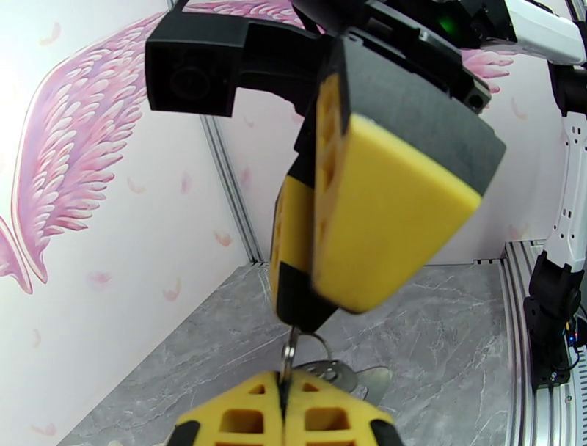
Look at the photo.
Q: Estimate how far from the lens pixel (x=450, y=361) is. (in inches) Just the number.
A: 15.1
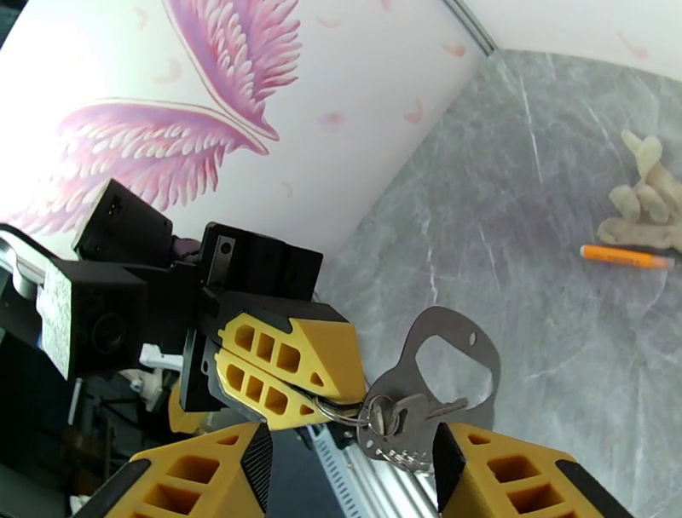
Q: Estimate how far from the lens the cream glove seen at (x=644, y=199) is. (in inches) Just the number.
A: 11.7
